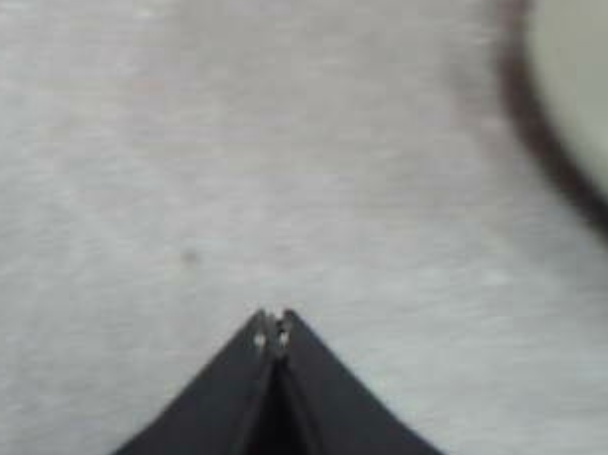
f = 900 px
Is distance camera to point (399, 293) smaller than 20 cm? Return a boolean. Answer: false
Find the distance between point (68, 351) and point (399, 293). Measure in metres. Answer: ~0.098 m
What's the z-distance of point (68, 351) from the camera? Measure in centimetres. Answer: ~24.2 cm
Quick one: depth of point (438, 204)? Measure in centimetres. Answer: ~30.6 cm
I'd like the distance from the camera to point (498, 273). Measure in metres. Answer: ~0.287 m
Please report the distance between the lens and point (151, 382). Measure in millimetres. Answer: ~239 mm
